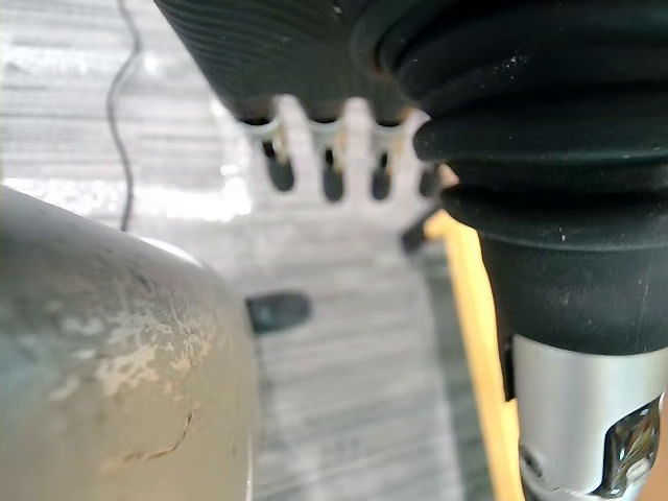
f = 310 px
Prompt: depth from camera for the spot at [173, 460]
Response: It's 0.107 m away.

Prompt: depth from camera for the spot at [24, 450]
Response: It's 0.067 m away.

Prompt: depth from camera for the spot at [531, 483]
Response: It's 0.076 m away.

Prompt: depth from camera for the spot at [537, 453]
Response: It's 0.071 m away.

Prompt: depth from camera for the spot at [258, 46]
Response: It's 0.079 m away.

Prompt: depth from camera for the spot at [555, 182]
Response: It's 0.053 m away.

